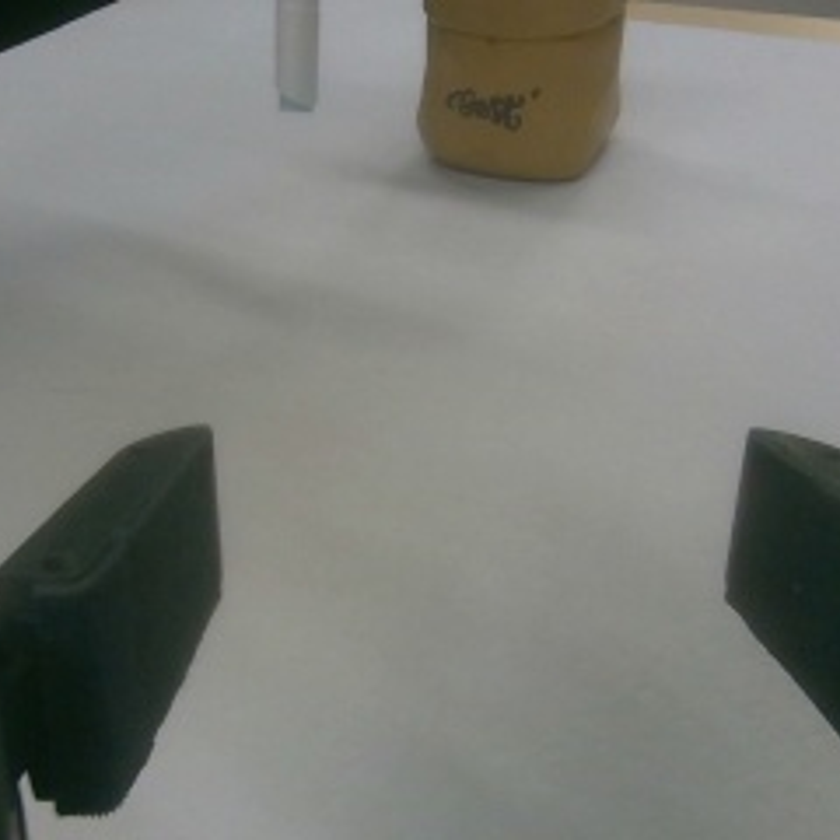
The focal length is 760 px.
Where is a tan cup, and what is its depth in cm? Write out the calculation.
Pixel: (523, 96)
Edges: (425, 89), (617, 89)
Span in the image = 617 - 425 = 192 px
Real span ≈ 7.5 cm
Distance from the camera = focal length * real span / span in the image = 760 * 7.5 / 192 = 29.7 cm
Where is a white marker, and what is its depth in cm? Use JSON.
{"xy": [299, 43], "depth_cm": 21.9}
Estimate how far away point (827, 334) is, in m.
0.232
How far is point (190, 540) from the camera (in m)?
0.087
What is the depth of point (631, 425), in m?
0.214
